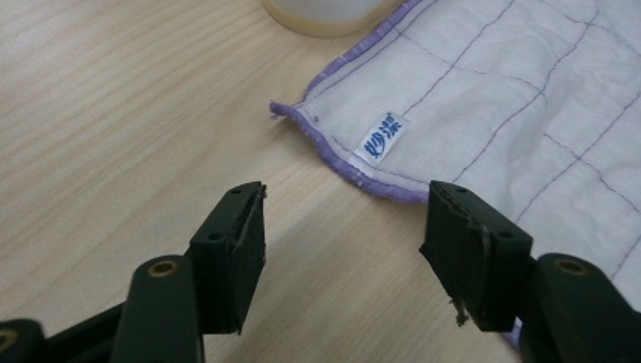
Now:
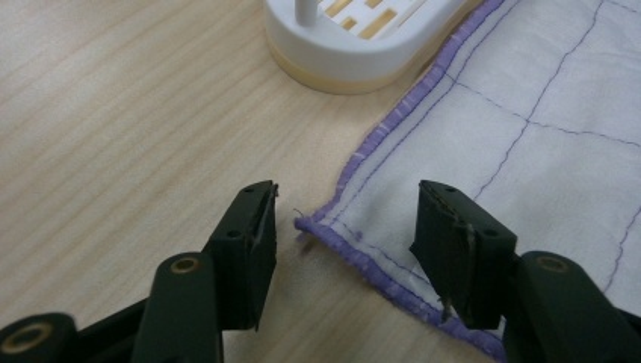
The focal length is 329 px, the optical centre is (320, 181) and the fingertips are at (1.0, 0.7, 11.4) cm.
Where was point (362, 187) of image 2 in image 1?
[322, 93]
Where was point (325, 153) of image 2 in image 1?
[298, 75]
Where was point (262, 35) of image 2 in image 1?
out of view
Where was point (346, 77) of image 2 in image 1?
[319, 20]
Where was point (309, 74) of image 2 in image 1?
[290, 17]
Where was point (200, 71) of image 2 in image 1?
[206, 11]
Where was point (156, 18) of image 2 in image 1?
out of view
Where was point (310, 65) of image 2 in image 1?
[291, 8]
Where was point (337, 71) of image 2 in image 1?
[312, 13]
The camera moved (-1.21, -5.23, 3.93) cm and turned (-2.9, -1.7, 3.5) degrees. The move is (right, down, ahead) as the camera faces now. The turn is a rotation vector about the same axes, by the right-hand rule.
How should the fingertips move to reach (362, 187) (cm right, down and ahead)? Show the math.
In image 1: (322, 93)
Lens distortion: small
Corrected for the turn = (322, 93) rotated by (2.9, 1.7, -3.5) degrees = (326, 75)
Shift in y = 75 - 187 = -112 px
Pixels from centre = 75 - 181 = -106 px
Depth = (focal length × move down - pixels from centre × move ahead) / shift = (329 × (-5.23) - (-106) × 3.93) / (-112) = (-1720.67 - (-416.58)) / (-112) = -1304.09 / (-112) = 11.6 cm
Right of the camera = (x - centre x) × depth / focal length = (362 - 320) × 11.6 / 329 = 1.5 cm
Down from the camera = (y - centre y) × depth / focal length = (187 - 181) × 11.6 / 329 = 0.2 cm
Offset = (right, down, depth) - fingertips = (1.5, 0.2, 11.6) - (1.0, 0.7, 11.4) = (0.5, -0.5, 0.2) cm
Is that point where the fingertips would close? yes
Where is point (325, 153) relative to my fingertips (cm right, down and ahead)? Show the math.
In image 1: (298, 75)
Lens distortion: small
Corrected for the turn = (298, 75) rotated by (2.9, 1.7, -3.5) degrees = (300, 58)
Shift in y = 58 - 153 = -95 px
Pixels from centre = 58 - 181 = -123 px
Depth = (focal length × move down - pixels from centre × move ahead) / shift = (329 × (-5.23) - (-123) × 3.93) / (-95) = (-1720.67 - (-483.39)) / (-95) = -1237.28 / (-95) = 13.0 cm
Right of the camera = (x - centre x) × depth / focal length = (325 - 320) × 13.0 / 329 = 0.2 cm
Down from the camera = (y - centre y) × depth / focal length = (153 - 181) × 13.0 / 329 = -1.1 cm
Offset = (right, down, depth) - fingertips = (0.2, -1.1, 13.0) - (1.0, 0.7, 11.4) = (-0.8, -1.8, 1.6) cm
Is that point where the fingertips would close? no
